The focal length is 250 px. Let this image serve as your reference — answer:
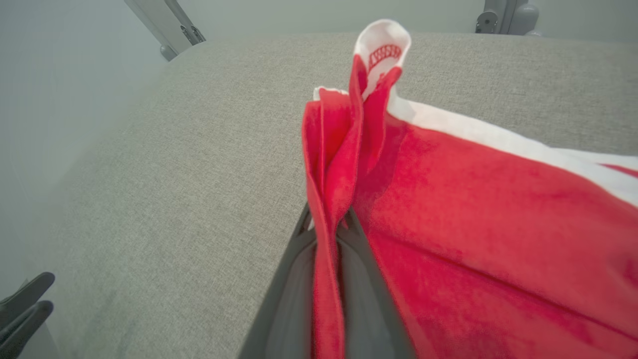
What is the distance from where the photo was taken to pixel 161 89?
40.8 centimetres

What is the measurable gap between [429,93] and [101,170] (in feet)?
1.351

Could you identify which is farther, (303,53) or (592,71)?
(303,53)

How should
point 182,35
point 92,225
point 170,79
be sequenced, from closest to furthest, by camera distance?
1. point 92,225
2. point 170,79
3. point 182,35

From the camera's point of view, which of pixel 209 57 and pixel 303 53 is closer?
pixel 303 53

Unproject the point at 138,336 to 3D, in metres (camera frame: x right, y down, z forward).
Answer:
(-0.142, 0.124, 0.186)

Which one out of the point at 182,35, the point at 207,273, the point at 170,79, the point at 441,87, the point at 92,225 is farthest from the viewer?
the point at 182,35

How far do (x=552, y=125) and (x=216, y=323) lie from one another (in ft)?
0.901

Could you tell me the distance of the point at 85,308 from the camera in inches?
8.70

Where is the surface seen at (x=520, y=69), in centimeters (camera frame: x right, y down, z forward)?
(17.5, -9.5, 21.1)

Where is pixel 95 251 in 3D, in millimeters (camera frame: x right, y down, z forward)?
(-235, 77, 250)

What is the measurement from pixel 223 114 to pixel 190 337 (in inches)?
8.88

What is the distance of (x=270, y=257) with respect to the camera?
7.03 inches

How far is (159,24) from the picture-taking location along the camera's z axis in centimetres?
85.3

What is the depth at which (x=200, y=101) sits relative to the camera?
1.082 feet

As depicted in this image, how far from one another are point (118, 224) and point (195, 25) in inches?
38.95

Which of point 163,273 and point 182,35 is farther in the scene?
point 182,35

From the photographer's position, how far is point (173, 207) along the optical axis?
9.40 inches

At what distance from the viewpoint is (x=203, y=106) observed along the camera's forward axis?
0.321 metres

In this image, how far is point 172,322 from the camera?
0.592 feet

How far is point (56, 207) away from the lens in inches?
12.77

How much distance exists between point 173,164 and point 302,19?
0.594 metres

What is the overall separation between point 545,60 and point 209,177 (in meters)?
0.325
